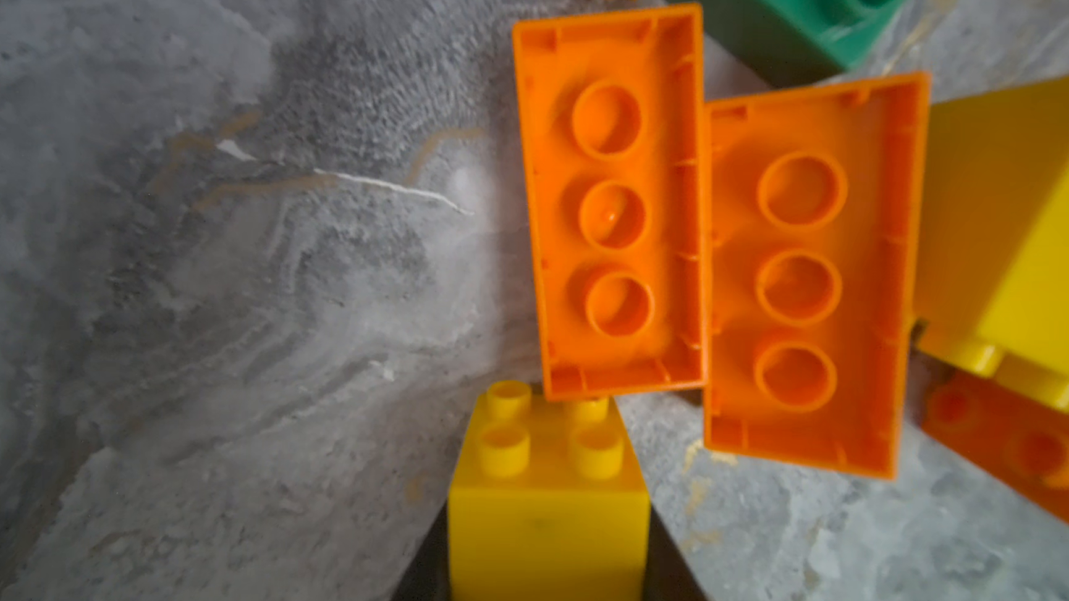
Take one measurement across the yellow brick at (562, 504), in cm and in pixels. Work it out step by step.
Real size ≈ 3.2 cm
Opposite edges: (448, 504), (649, 504)
Size in the image = 649 − 448 = 201 px
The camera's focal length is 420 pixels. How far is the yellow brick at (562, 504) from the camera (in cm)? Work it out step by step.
Depth = focal length × real size / size in the image = 420 × 3.2 / 201 = 6.7 cm
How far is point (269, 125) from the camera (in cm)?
8.5
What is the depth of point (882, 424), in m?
0.075
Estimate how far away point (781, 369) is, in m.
0.080
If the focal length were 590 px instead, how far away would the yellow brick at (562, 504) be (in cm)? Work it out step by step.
Depth = focal length × real size / size in the image = 590 × 3.2 / 201 = 9.4 cm
